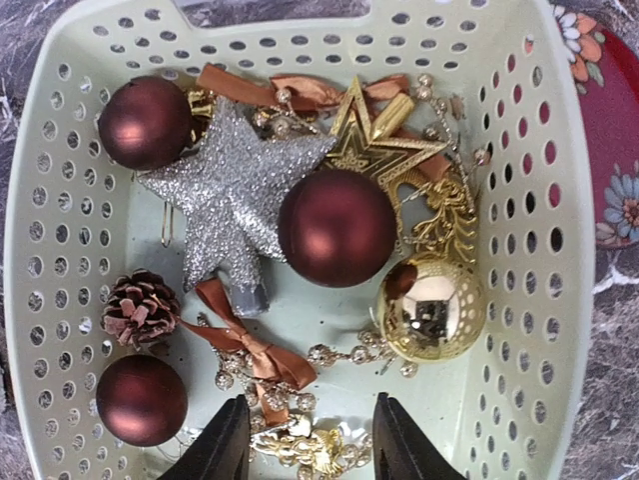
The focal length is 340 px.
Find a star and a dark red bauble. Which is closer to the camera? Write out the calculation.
Star: pixel (230, 189), depth ≈ 15.5 cm
Dark red bauble: pixel (337, 227), depth ≈ 12.3 cm
Comparison: 12.3 < 15.5
Closer to the camera: dark red bauble
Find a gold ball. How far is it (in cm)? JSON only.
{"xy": [431, 299], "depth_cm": 12.7}
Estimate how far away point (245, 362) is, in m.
0.16
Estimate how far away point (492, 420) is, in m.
0.12
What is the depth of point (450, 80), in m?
0.16
